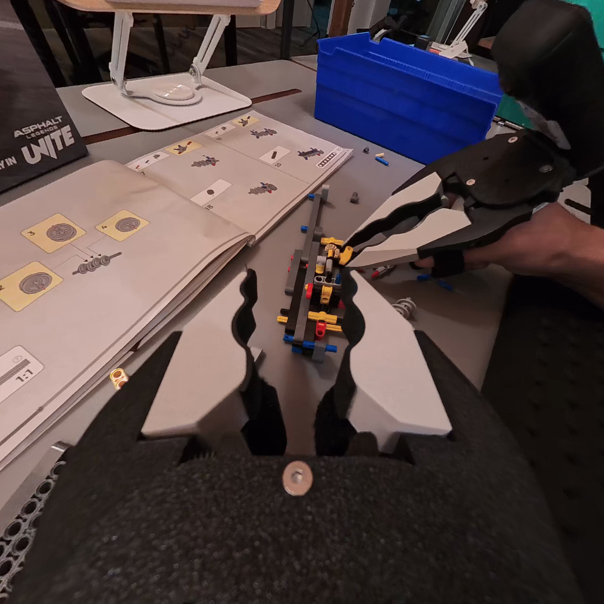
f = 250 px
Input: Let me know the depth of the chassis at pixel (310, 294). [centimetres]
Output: 20.5 cm
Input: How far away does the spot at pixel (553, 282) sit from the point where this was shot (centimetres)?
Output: 26.6 cm
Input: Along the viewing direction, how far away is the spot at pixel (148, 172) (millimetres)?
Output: 291 mm
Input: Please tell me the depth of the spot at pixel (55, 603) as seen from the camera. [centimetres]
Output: 3.7 cm
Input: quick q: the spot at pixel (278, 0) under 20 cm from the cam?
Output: No
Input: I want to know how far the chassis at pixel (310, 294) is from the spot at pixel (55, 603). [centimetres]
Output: 18.0 cm
